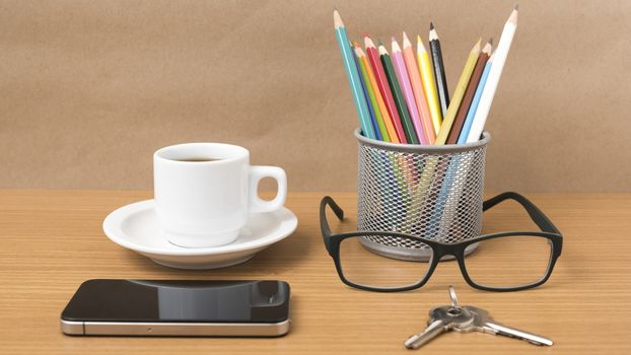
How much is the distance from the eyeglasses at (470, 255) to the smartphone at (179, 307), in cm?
~20.1 cm
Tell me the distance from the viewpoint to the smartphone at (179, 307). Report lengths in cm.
~62.4 cm
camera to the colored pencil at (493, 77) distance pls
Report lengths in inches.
~27.7 in
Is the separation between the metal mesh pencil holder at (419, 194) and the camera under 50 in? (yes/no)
Yes
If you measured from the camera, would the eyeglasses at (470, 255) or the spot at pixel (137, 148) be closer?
The eyeglasses at (470, 255)
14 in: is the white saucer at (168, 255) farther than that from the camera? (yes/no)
Yes
